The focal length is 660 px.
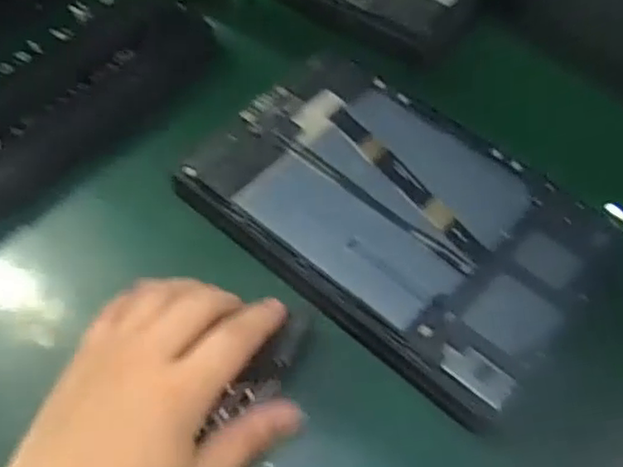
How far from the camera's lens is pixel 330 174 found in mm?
413

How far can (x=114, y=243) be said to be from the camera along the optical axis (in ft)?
1.423

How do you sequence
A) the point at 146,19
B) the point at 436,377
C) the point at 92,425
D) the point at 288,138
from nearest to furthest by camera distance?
the point at 92,425 → the point at 436,377 → the point at 288,138 → the point at 146,19

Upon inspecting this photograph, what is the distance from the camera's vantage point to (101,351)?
320mm

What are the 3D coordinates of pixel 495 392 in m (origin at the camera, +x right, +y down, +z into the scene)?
(0.095, 0.082, 0.338)

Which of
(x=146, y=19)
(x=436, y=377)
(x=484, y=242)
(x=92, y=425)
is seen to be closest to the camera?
(x=92, y=425)

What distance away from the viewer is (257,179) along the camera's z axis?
1.347ft

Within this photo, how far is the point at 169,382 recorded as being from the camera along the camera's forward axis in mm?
297

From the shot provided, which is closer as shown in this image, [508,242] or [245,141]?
[508,242]

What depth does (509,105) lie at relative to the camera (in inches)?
19.51

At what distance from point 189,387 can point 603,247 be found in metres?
0.244

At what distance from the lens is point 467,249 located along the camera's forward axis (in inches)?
15.07

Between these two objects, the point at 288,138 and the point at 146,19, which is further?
the point at 146,19

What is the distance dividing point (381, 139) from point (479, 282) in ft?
0.380

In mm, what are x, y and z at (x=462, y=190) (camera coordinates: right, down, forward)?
(93, -26, 403)

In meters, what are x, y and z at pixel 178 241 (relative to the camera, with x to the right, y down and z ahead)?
(-0.086, 0.005, 0.437)

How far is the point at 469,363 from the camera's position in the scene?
1.133 feet

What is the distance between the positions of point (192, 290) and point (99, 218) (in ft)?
0.390

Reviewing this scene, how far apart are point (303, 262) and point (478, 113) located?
19.4 cm

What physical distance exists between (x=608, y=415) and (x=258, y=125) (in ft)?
0.882

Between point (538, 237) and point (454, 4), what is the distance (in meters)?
0.222

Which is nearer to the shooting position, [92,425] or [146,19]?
[92,425]

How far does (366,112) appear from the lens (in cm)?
44.0
